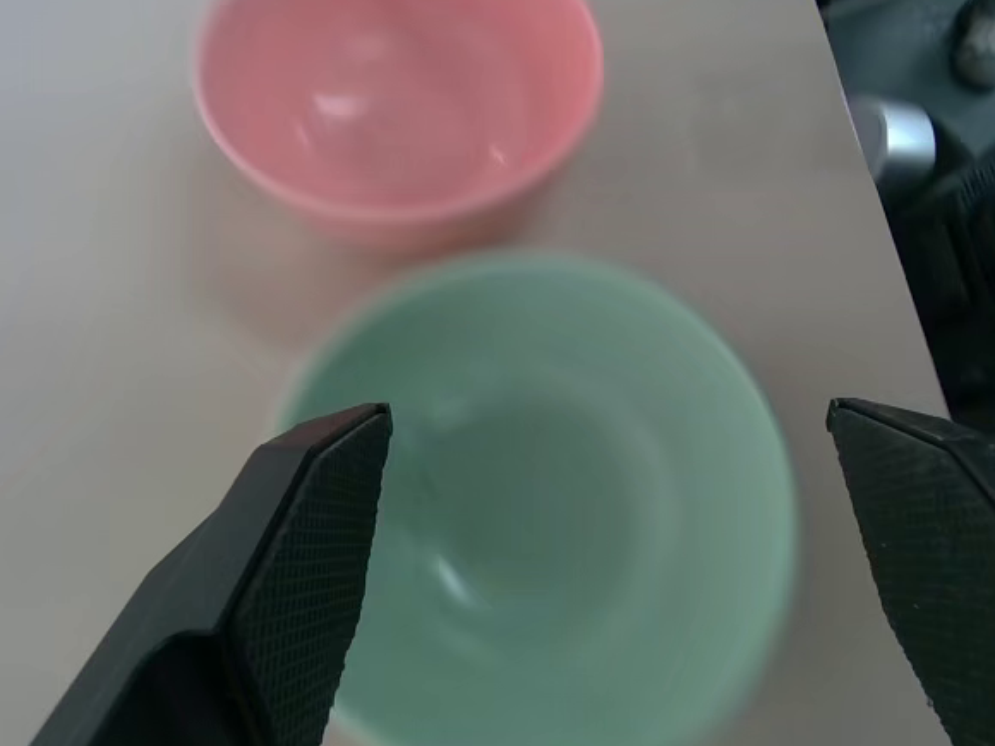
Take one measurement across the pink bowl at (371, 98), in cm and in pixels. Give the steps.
Physical size ≈ 12.5 cm
Edges: (198, 98), (599, 98)
Size in pixels = 599 - 198 = 401 px
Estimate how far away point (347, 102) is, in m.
0.263
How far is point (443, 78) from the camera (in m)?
0.272
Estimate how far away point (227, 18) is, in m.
0.222
